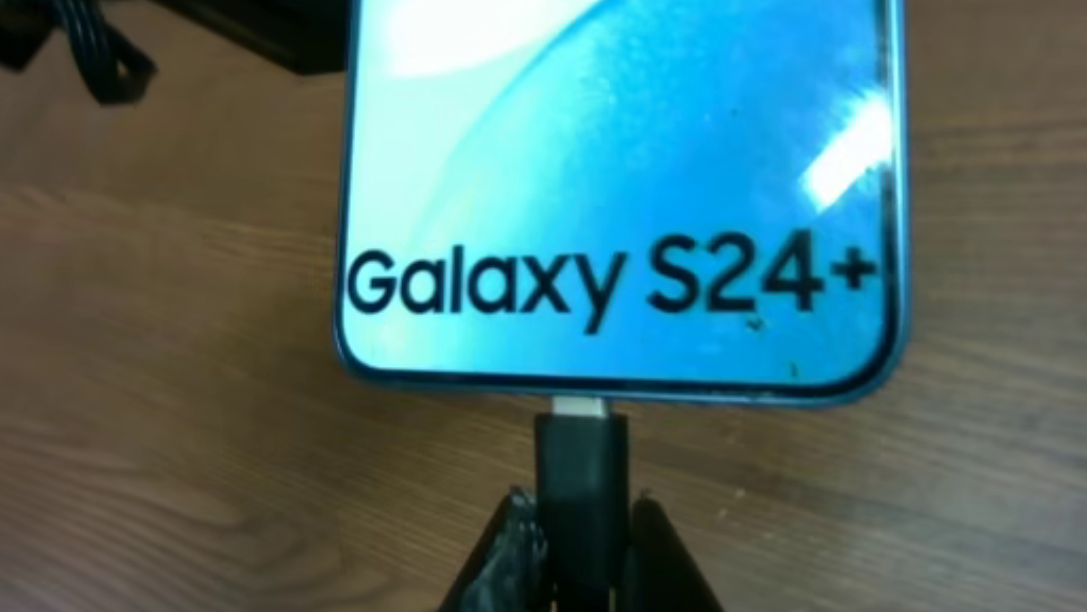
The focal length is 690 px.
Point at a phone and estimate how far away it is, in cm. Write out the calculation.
Pixel: (625, 179)
Edges: (347, 151), (905, 151)
Apparent size = 905 − 347 = 558 px
Actual size ≈ 6.5 cm
Depth = focal length × actual size ÷ apparent size = 690 × 6.5 ÷ 558 = 8.0 cm
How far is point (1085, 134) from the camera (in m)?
0.303
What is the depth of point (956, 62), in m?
0.340
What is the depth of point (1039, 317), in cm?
27.6
